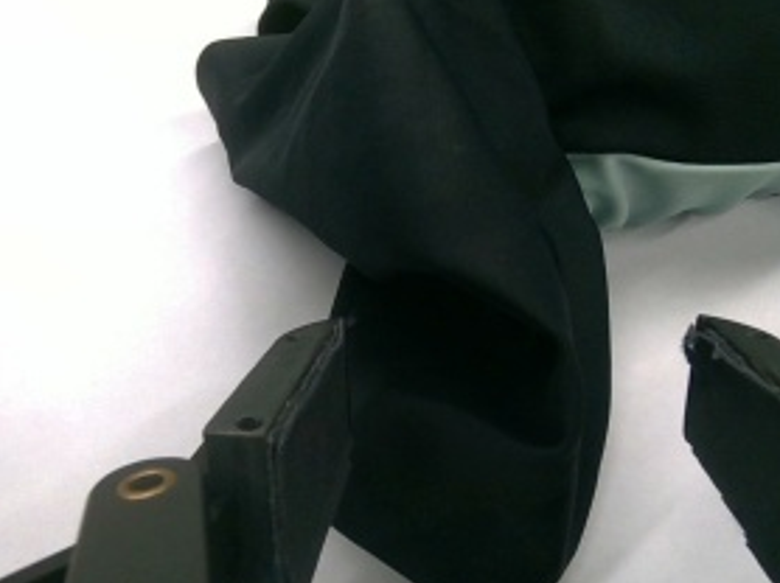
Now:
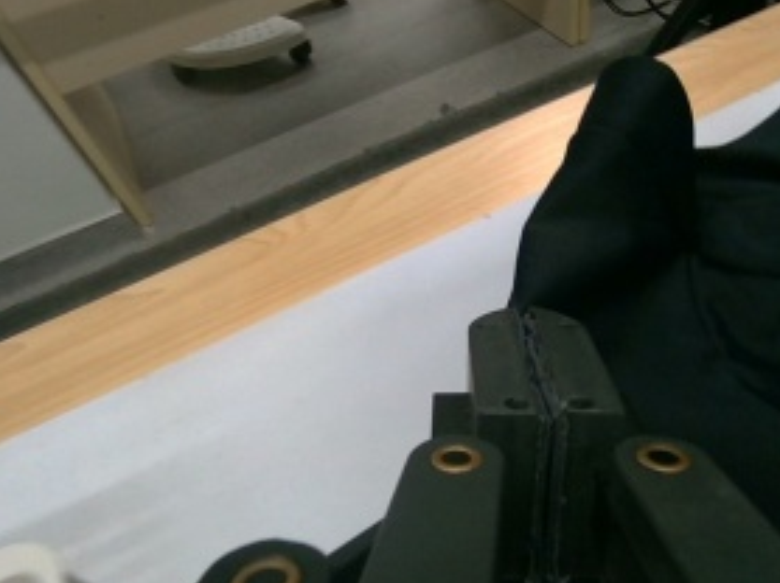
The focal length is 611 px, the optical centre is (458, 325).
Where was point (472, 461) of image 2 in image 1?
on the gripper
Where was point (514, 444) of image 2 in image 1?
on the gripper
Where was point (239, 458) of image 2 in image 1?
out of view
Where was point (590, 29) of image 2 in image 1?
out of view
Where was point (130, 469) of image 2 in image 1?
out of view
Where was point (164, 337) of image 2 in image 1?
out of view
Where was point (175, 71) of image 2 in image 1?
out of view
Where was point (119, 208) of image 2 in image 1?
out of view
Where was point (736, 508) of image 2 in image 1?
on the gripper
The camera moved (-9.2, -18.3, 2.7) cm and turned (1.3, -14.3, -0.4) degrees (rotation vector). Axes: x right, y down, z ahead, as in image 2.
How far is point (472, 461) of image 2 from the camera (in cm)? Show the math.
Same point in image 1: it moves with the camera, so can't triangulate
Estimated depth ≈ 7.3 cm
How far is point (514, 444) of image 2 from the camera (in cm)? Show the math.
Same point in image 1: it moves with the camera, so can't triangulate
Estimated depth ≈ 8.1 cm
